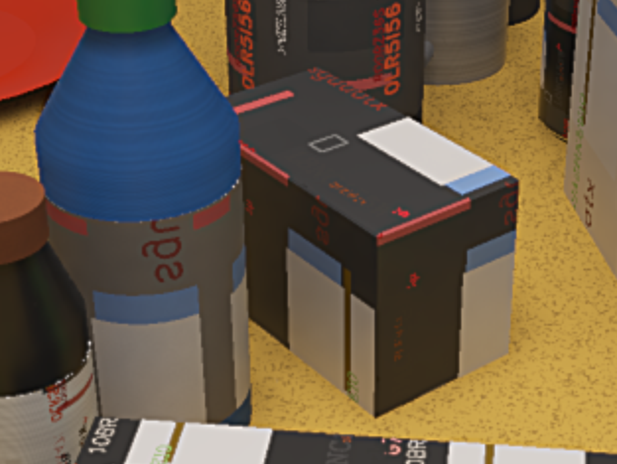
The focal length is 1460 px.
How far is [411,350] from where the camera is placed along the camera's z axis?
522 millimetres

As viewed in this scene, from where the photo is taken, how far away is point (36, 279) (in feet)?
1.351

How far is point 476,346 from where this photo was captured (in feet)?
1.786

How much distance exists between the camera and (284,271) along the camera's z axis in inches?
21.51

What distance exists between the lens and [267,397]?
540 mm

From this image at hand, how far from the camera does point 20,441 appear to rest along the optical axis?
1.396ft

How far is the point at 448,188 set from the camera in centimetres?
51.4
